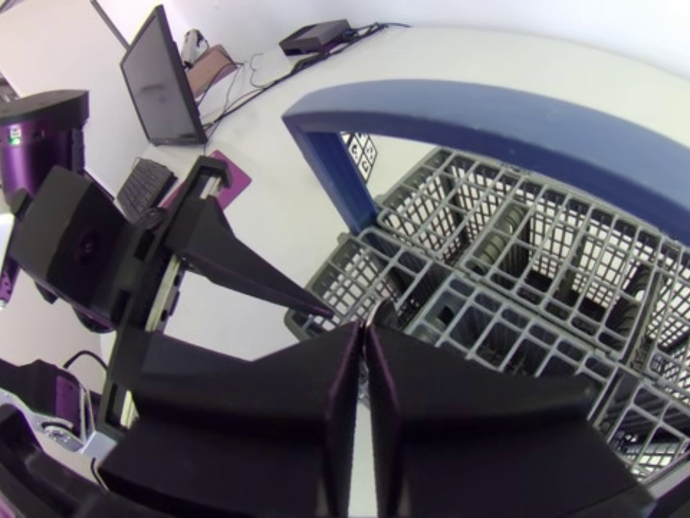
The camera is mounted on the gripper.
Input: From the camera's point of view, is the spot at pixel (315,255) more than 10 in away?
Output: yep
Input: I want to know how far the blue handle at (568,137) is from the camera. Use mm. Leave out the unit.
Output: 43
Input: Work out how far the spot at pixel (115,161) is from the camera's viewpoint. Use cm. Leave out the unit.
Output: 149.9
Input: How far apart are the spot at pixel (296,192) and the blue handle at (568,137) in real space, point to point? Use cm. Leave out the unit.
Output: 42.2
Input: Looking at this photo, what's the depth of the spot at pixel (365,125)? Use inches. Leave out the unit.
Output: 3.1
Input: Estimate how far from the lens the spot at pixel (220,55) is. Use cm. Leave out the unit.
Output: 168.9
